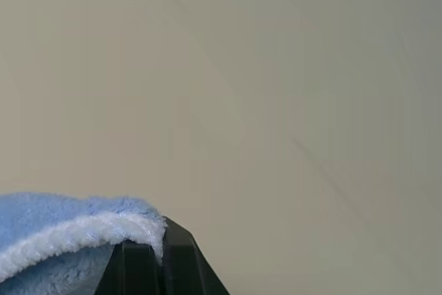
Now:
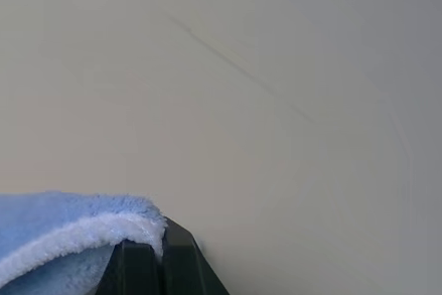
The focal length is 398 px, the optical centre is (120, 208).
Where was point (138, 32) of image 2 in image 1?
[266, 173]
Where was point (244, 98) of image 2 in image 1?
[365, 274]
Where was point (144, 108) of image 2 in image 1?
[258, 259]
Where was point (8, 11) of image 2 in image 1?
[142, 119]
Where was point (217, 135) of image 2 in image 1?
out of view
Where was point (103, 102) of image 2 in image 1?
[217, 241]
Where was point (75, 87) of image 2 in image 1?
[192, 217]
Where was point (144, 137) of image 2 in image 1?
[253, 292]
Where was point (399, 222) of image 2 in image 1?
out of view
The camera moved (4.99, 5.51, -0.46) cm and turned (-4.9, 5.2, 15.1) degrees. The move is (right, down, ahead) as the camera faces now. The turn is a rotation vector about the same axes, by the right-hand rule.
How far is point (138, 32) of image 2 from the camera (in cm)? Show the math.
In image 1: (266, 173)
Lens distortion: small
With the camera's turn undone = (266, 173) rotated by (4.9, -5.2, -15.1) degrees = (210, 108)
Parallax in y = 108 - 32 = 76 px
Pixels from centre = 108 - 208 = -100 px
Depth = (focal length · move down - pixels from centre · move ahead) / parallax = (398 · 5.51 - (-100) · (-0.46)) / 76 = (2192.98 - 46) / 76 = 2146.98 / 76 = 28.2 cm
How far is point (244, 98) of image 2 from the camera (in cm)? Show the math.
In image 1: (365, 274)
Lens distortion: small
With the camera's turn undone = (365, 274) rotated by (4.9, -5.2, -15.1) degrees = (321, 180)
Parallax in y = 180 - 98 = 82 px
Pixels from centre = 180 - 208 = -28 px
Depth = (focal length · move down - pixels from centre · move ahead) / parallax = (398 · 5.51 - (-28) · (-0.46)) / 82 = (2192.98 - 12.88) / 82 = 2180.1 / 82 = 26.6 cm
